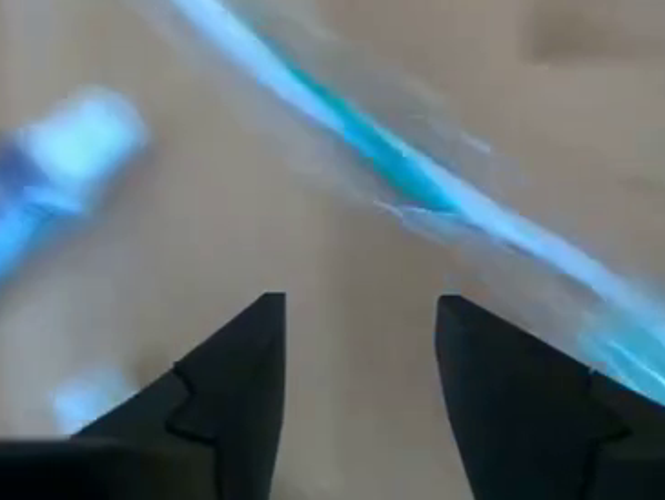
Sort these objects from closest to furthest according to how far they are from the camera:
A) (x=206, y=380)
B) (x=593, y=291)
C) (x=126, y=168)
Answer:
(x=206, y=380) → (x=593, y=291) → (x=126, y=168)

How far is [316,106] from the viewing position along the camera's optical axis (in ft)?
0.455

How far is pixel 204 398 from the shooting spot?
6.6 centimetres

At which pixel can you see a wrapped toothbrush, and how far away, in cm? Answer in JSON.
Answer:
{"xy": [463, 207], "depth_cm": 13.1}

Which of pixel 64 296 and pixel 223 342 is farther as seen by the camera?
pixel 64 296

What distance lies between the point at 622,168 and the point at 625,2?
3.6 centimetres

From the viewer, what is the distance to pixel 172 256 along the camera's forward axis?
0.485ft

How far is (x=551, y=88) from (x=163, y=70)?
9.4cm

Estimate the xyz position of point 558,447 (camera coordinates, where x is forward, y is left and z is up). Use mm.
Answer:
(68, -25, -22)

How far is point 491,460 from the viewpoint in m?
0.085

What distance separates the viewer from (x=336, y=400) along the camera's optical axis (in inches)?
5.49

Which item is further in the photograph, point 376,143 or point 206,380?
point 376,143

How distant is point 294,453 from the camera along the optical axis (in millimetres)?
142

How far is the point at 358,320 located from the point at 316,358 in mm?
14

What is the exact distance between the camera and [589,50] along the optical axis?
0.127m

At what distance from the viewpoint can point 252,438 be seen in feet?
0.240

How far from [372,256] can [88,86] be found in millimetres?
88

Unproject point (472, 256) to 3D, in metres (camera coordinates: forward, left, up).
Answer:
(0.133, -0.031, -0.001)
